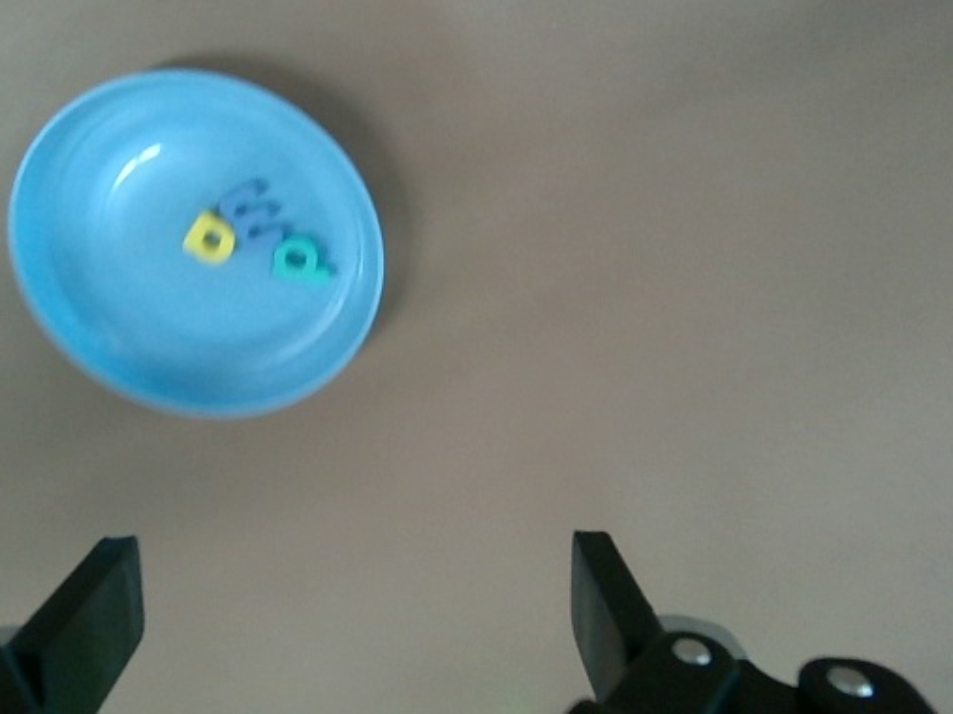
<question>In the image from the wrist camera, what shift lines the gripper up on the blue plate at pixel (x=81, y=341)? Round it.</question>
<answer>Left by 17 cm, up by 0 cm</answer>
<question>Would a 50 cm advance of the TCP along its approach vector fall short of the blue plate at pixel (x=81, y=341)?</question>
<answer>No</answer>
